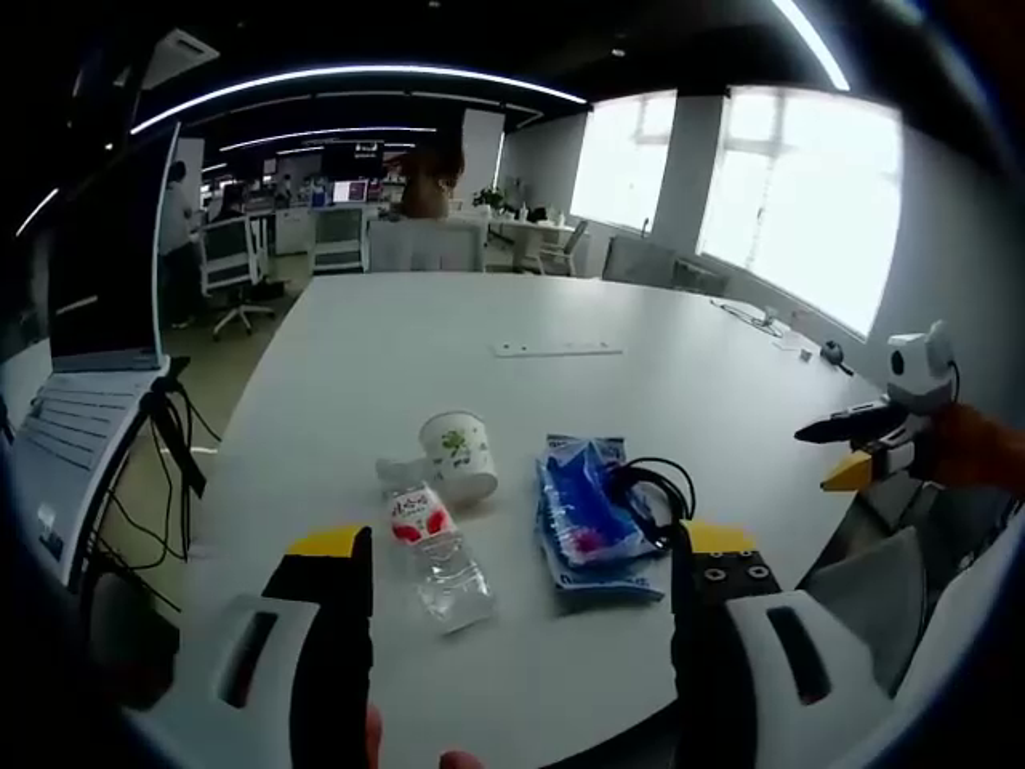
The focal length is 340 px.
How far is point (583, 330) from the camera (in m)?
0.80
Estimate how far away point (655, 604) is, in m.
0.25
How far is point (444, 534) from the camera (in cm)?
23.9
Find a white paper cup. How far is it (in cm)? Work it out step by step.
Pixel: (454, 436)
Edges: (431, 464), (488, 449)
Apparent span = √((488 - 431)² + (464 - 449)²) = 59 px
Real span ≈ 5.9 cm
Depth = focal length × real span / apparent span = 340 × 5.9 / 59 = 34.0 cm
